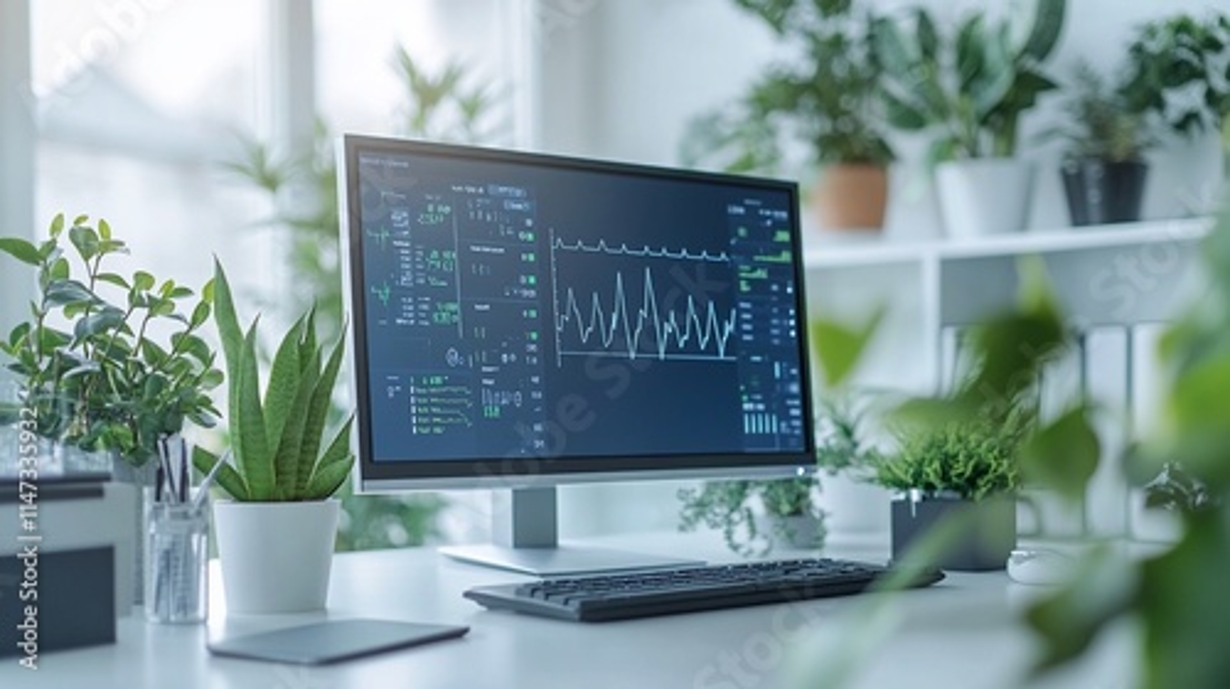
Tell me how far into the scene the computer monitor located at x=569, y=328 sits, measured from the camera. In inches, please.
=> Around 98.0in.
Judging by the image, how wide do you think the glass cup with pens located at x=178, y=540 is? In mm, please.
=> It's about 53mm across.
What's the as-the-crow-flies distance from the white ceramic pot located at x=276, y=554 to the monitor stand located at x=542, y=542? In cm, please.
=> Looks like 51.6cm.
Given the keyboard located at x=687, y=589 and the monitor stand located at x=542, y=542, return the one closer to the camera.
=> The keyboard is in front.
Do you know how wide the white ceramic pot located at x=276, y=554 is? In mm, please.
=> Somewhere near 107mm.
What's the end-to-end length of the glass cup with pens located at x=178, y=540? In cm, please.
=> close to 16.0cm
